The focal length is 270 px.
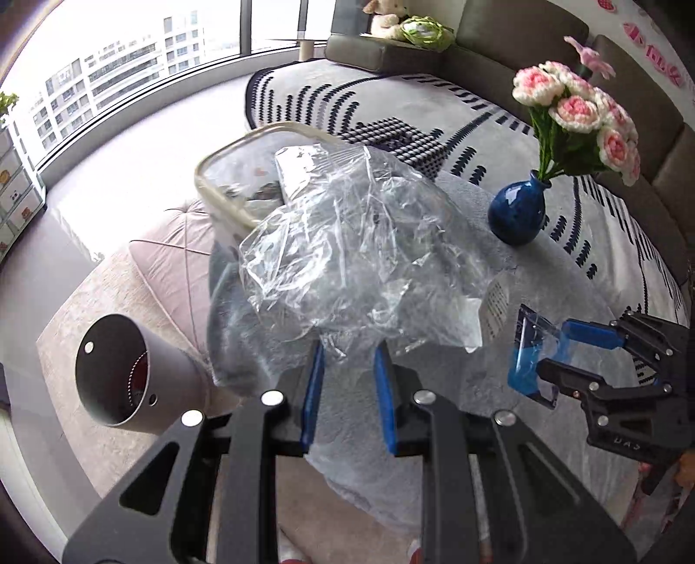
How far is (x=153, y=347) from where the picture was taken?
0.376 m

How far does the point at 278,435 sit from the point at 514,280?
0.419m

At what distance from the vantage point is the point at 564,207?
0.496 metres

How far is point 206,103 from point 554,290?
2334mm

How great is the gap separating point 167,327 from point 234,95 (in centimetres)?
192.3

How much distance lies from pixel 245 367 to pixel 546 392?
35.8cm

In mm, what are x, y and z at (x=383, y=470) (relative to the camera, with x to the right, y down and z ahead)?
(35, 191, 218)

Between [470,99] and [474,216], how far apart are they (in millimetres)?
731

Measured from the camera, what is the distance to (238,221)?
0.621 feet

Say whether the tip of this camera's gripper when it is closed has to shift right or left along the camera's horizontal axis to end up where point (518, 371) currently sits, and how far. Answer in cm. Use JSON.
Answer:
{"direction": "right", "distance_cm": 12.4}

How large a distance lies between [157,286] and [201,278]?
5.72 inches

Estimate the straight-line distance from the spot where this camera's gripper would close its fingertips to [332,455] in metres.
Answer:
0.182

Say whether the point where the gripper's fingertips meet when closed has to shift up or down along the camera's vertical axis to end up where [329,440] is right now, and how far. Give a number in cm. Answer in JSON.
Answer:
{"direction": "down", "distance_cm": 12.5}

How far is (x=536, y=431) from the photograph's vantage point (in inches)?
9.69

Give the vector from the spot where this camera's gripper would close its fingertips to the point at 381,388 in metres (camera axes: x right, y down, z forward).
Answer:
(0.012, 0.003, -0.042)

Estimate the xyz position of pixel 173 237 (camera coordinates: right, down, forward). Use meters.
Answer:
(-0.537, -0.134, 0.679)

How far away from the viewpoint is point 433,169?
0.368 m

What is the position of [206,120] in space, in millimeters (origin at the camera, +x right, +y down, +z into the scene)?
(-945, -1071, 1338)

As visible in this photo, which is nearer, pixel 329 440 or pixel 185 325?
pixel 329 440

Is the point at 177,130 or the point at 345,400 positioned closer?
the point at 345,400

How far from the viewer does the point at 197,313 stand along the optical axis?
22.87 inches

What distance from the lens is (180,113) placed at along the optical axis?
4.607 ft

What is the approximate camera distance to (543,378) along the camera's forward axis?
0.142 m

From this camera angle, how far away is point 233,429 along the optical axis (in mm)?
65

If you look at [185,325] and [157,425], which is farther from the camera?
[185,325]

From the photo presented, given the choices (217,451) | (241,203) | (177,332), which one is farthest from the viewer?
(177,332)

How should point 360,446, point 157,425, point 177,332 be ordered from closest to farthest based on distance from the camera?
point 360,446 < point 157,425 < point 177,332
